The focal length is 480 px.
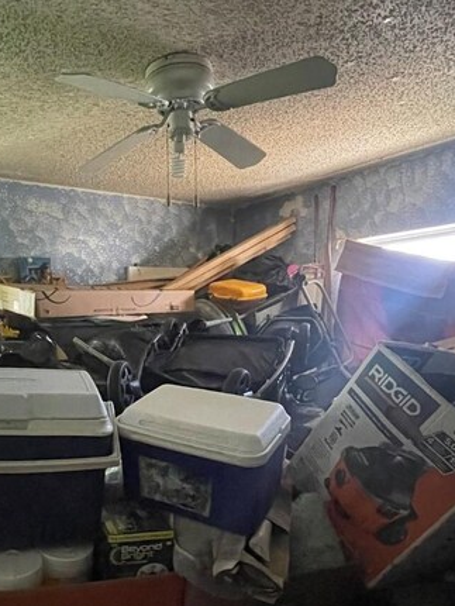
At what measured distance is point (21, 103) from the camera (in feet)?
6.35

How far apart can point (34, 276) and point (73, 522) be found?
7.25ft

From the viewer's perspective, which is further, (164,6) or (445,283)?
(445,283)

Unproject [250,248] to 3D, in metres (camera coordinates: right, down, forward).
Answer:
(0.11, -0.33, 3.46)

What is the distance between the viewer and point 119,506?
36.8 inches

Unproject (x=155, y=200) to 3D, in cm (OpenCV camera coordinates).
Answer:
(-58, -73, 379)

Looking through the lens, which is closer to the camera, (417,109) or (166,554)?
(166,554)

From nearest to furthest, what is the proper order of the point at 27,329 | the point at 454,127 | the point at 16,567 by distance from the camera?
the point at 16,567, the point at 27,329, the point at 454,127

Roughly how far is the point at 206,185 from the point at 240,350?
1.65 m

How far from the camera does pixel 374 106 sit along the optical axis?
228 cm

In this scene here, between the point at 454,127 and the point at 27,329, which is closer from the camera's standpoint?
the point at 27,329

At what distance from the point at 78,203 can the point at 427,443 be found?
2927 millimetres

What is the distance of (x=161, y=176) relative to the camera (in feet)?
10.2

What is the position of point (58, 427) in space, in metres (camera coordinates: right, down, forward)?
(-0.31, 0.23, 0.82)

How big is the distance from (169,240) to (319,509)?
9.91 ft

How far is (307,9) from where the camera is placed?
4.97 ft

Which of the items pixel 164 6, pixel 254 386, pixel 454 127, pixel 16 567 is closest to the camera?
pixel 16 567

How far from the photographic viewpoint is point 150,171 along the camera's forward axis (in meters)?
2.98

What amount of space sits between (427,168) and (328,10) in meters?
1.62

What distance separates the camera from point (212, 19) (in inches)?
58.6

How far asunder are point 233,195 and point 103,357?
2.12 meters

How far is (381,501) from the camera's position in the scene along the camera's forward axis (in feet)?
3.28

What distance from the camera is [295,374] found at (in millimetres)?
2067
